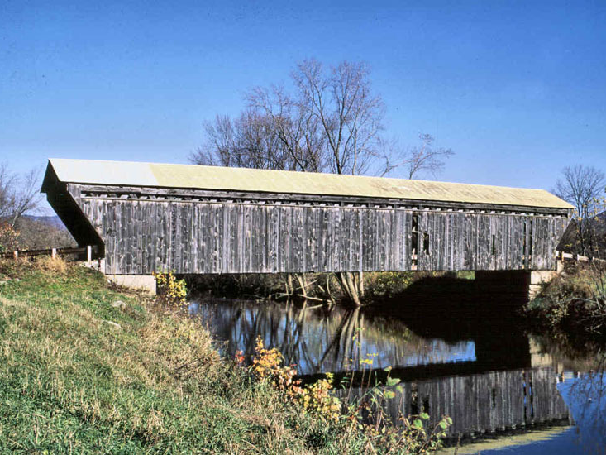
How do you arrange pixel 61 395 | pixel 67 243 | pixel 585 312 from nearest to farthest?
pixel 61 395, pixel 585 312, pixel 67 243

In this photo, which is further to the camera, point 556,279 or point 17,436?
point 556,279

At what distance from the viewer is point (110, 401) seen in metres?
5.01

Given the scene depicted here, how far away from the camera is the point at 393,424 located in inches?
328

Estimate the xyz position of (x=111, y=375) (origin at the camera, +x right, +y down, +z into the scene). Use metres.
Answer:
(-2.03, 1.57, 5.87)

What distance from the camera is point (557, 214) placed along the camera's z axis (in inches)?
769

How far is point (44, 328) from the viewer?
23.3 ft

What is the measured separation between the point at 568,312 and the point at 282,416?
46.4 ft

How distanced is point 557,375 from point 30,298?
1051 centimetres

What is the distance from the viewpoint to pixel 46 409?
458 cm

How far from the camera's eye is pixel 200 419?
16.7 ft

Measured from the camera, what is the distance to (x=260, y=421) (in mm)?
5377

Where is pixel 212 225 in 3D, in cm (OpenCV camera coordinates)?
(-231, -5, 1424)

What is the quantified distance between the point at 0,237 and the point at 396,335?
1822 cm

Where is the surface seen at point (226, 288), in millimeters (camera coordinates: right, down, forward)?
(-3923, 3100, 28281)

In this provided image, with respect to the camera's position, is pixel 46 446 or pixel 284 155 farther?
pixel 284 155

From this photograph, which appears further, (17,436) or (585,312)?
(585,312)

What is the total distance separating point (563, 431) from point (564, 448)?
836 mm

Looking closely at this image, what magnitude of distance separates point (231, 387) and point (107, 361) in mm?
1514

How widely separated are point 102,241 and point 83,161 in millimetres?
2189

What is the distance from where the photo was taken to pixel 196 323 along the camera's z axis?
11.2 meters

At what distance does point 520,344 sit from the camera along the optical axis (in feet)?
49.7

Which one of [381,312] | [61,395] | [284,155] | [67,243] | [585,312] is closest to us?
[61,395]
